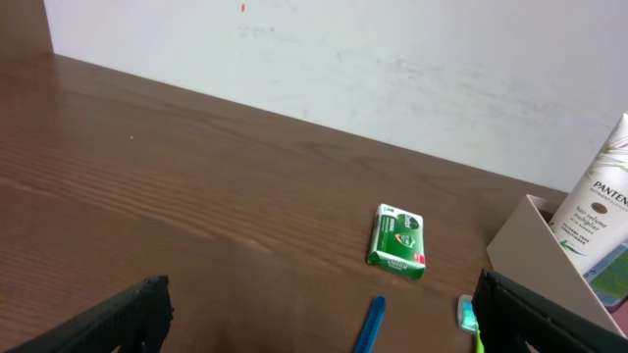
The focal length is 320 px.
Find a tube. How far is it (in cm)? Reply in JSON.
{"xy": [590, 220], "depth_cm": 29.4}
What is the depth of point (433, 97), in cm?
56.8
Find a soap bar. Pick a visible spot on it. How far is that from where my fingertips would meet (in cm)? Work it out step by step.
Where the fingertips would meet: pixel (313, 290), depth ≈ 9.5 cm
Soap bar: pixel (395, 253), depth ≈ 32.9 cm
Forward = object depth − fingertip depth = 32.9 − 9.5 = 23.4 cm
Right of the fingertips ≈ 8.3 cm
Down from the fingertips ≈ 4.5 cm
Total distance = √(forward² + right² + down²) = √(23.4² + 8.3² + 4.5²) = 25.2 cm
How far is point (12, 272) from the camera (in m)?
0.245
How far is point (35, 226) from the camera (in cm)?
28.4
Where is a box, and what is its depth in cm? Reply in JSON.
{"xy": [528, 258], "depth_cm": 32.5}
